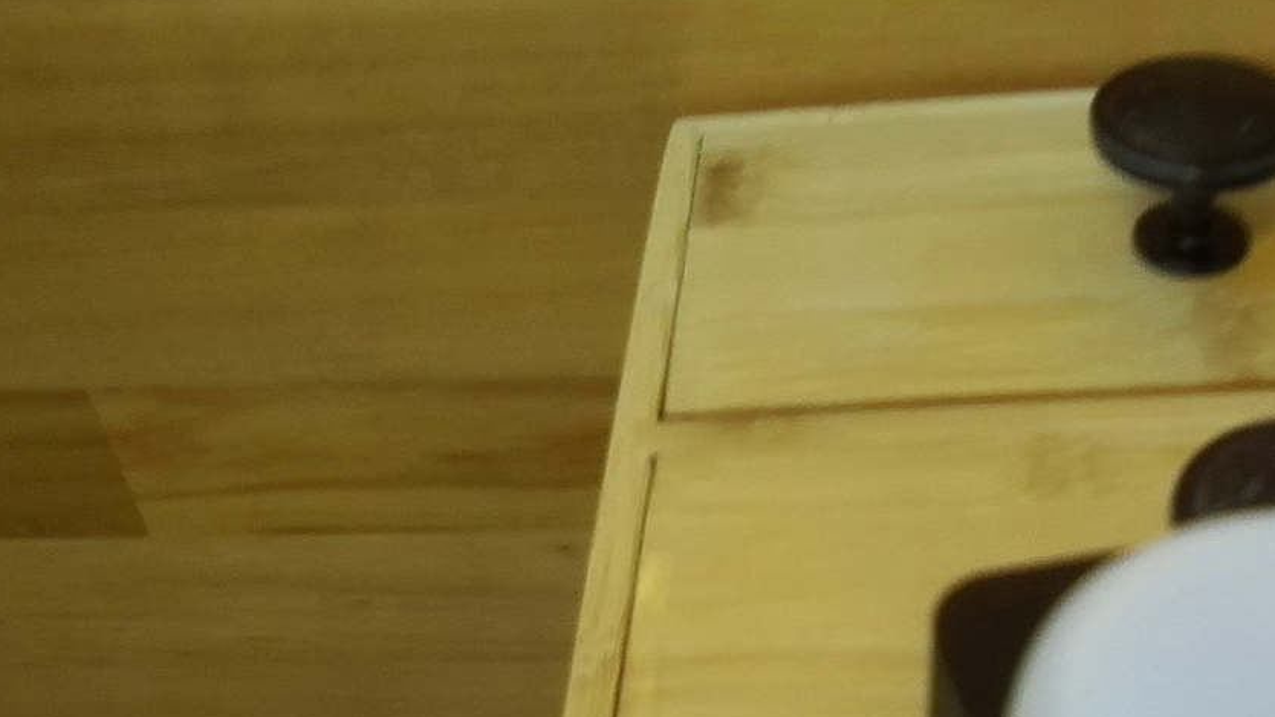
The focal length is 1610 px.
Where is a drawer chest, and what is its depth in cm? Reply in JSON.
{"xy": [910, 277], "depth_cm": 24.1}
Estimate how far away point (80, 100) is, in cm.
29.2
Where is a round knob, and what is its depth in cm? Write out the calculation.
Position in the image: (1196, 130)
Edges: (1172, 56), (1247, 248)
Apparent size = sqrt((1247 - 1172)^2 + (248 - 56)^2) = 206 px
True size ≈ 3.1 cm
Distance = focal length * true size / apparent size = 1610 * 3.1 / 206 = 24.2 cm
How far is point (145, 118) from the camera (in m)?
0.29
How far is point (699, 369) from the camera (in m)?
0.23
